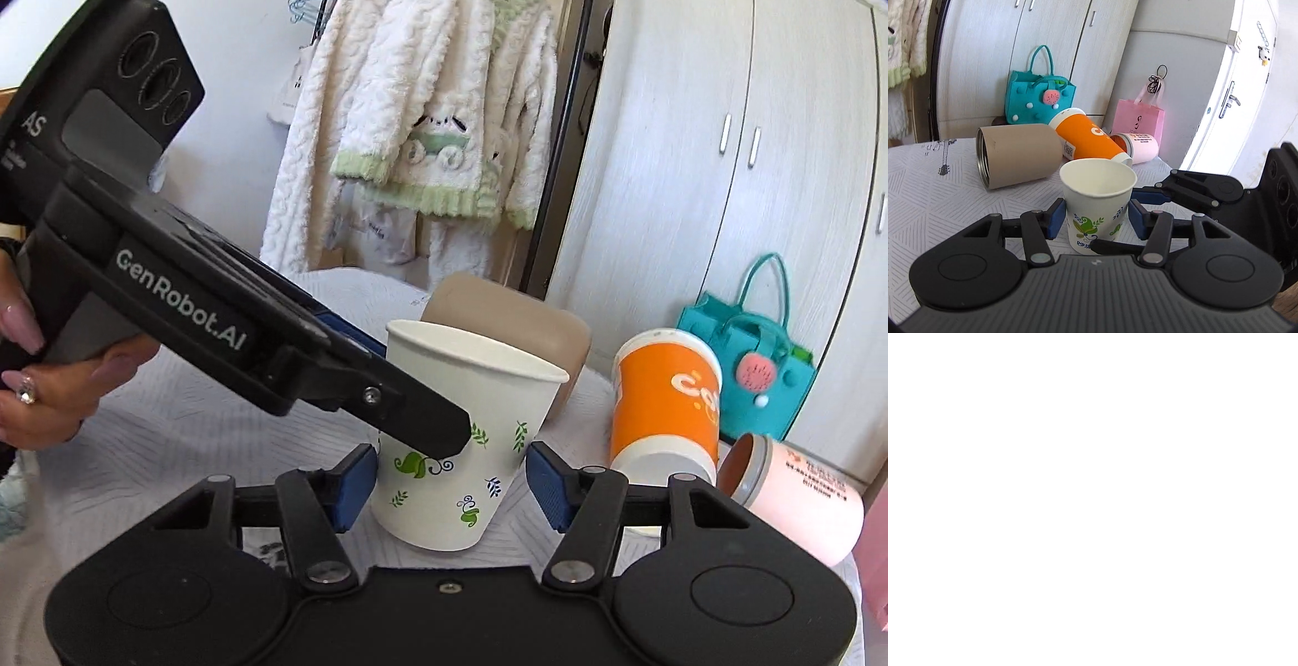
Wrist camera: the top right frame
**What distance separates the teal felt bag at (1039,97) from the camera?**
73.2 centimetres

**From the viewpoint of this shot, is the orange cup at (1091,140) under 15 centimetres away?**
no

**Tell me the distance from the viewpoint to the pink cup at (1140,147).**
34.6 centimetres

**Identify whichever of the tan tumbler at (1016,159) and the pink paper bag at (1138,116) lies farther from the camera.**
the pink paper bag

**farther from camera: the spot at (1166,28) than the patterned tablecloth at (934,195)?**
yes

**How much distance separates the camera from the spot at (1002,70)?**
74.0 centimetres

